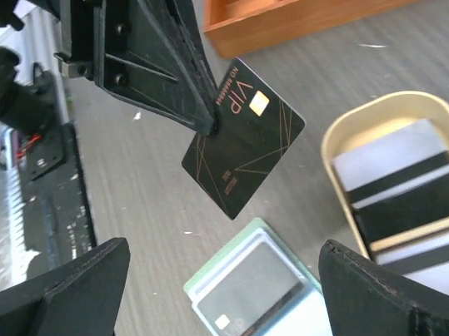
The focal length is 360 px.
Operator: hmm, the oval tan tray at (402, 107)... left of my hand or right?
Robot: Right
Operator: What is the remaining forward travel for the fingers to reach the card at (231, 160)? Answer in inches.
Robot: 2.9 inches
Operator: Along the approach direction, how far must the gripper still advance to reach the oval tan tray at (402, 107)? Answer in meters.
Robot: 0.174 meters
